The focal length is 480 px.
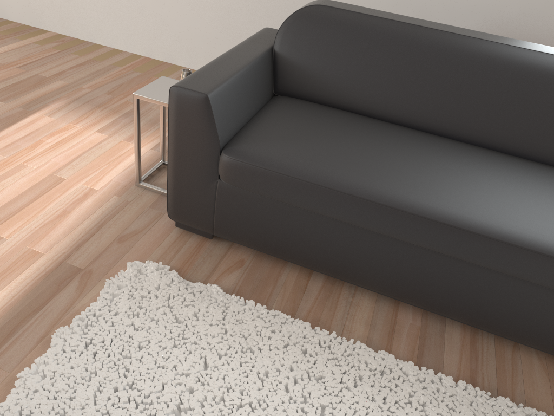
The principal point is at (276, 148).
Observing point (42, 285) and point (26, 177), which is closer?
point (42, 285)

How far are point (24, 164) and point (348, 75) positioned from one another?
155 cm

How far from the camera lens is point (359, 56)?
6.64ft

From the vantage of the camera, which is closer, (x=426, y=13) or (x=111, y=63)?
(x=426, y=13)

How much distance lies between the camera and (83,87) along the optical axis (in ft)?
9.86

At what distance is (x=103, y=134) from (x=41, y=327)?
1.24m

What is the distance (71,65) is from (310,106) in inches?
79.3

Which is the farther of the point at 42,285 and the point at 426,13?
the point at 426,13

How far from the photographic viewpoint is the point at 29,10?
3.77 meters

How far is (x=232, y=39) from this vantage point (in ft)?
10.8

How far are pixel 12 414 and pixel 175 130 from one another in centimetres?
95

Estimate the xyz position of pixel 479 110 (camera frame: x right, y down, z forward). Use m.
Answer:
(0.81, -0.15, 1.90)

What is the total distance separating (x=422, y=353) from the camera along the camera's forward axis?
1604 mm

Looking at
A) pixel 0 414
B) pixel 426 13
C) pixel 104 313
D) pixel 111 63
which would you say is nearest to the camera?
pixel 0 414

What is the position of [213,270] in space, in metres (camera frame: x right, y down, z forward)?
(-0.24, 0.46, 1.81)

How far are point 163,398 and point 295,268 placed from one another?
71 centimetres

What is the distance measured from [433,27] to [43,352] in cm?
187

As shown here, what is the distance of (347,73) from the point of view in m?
2.03

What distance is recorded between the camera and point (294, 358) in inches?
58.5

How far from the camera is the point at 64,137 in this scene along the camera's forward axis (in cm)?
247

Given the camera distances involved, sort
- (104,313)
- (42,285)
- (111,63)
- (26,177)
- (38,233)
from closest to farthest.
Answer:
(104,313), (42,285), (38,233), (26,177), (111,63)

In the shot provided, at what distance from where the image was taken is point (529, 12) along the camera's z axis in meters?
2.60

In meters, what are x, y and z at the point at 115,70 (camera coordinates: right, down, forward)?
(-1.12, -0.54, 3.29)
